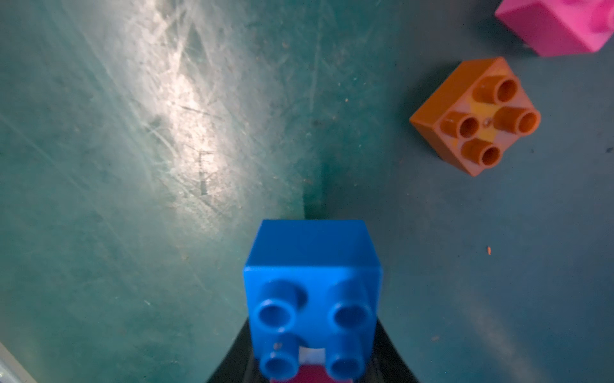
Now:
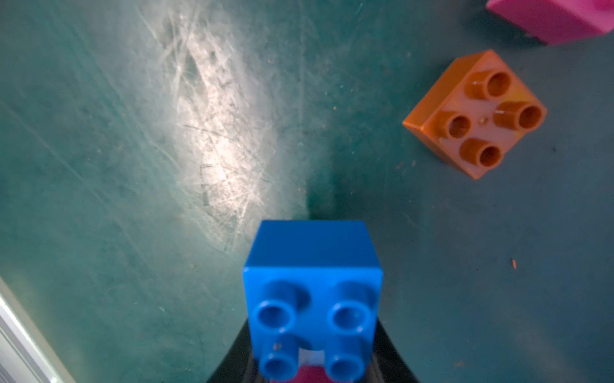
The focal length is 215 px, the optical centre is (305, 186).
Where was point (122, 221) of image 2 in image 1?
[104, 210]
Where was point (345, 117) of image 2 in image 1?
[355, 110]
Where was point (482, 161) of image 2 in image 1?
[483, 160]
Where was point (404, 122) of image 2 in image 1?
[411, 118]
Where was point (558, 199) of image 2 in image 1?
[531, 196]
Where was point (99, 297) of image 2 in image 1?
[72, 293]
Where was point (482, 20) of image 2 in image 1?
[489, 27]
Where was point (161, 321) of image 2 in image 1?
[146, 316]
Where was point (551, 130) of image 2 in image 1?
[533, 134]
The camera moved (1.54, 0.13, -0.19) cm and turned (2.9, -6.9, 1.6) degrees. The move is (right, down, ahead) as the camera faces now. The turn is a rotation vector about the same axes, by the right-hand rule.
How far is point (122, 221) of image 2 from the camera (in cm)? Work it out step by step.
Same point in image 1: (104, 210)
Lens distortion: small
Without the rotation = (104, 210) rotated by (-2.9, 6.9, -1.6) degrees = (147, 223)
Parallax in x = 147 - 122 = 25 px
Pixels from centre = 147 - 305 = -158 px
Depth = (focal length · move right - pixels from centre · move ahead) / parallax = (215 · 1.54 - (-158) · (-0.19)) / 25 = (331.1 - 30.02) / 25 = 301.08 / 25 = 12.0 cm
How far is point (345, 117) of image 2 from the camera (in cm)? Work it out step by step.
Same point in image 1: (355, 110)
Lens distortion: small
Without the rotation = (355, 110) rotated by (-2.9, 6.9, -1.6) degrees = (380, 118)
Parallax in x = 380 - 345 = 35 px
Pixels from centre = 380 - 305 = 75 px
Depth = (focal length · move right - pixels from centre · move ahead) / parallax = (215 · 1.54 - 75 · (-0.19)) / 35 = (331.1 - (-14.25)) / 35 = 345.35 / 35 = 9.9 cm
